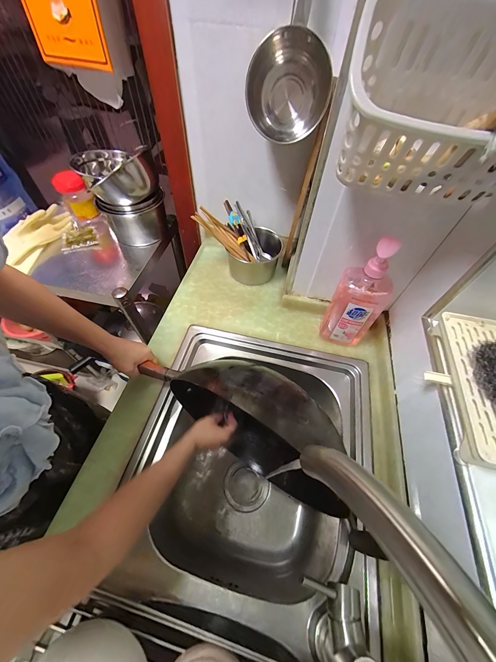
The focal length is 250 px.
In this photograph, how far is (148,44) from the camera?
51.1cm

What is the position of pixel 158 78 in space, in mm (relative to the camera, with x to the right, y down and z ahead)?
(-199, -559, 551)

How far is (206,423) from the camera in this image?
49.0cm

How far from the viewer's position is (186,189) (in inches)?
28.75

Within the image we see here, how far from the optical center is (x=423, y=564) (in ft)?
0.35

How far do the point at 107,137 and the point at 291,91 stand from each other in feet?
1.84

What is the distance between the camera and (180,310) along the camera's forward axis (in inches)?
24.90

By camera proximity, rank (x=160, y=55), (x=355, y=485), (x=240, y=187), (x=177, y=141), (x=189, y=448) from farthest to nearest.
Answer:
(x=240, y=187) > (x=177, y=141) > (x=160, y=55) > (x=189, y=448) > (x=355, y=485)

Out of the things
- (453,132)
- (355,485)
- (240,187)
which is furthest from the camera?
(240,187)

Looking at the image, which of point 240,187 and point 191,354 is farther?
point 240,187

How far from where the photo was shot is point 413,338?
56.9cm

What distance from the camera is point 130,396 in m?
0.50

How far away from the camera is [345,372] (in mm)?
575

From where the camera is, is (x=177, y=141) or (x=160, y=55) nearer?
(x=160, y=55)

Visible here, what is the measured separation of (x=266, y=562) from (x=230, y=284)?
64.1 centimetres

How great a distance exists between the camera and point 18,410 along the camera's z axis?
0.24 m

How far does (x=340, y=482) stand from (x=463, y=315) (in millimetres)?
394

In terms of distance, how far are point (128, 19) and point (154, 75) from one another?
9.3cm

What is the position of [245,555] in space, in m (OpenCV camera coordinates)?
(-0.006, 0.470, 0.521)

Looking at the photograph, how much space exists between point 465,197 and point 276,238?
45.3cm

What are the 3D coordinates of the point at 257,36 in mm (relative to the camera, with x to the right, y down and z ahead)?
(16, -518, 437)

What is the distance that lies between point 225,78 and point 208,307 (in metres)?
0.48
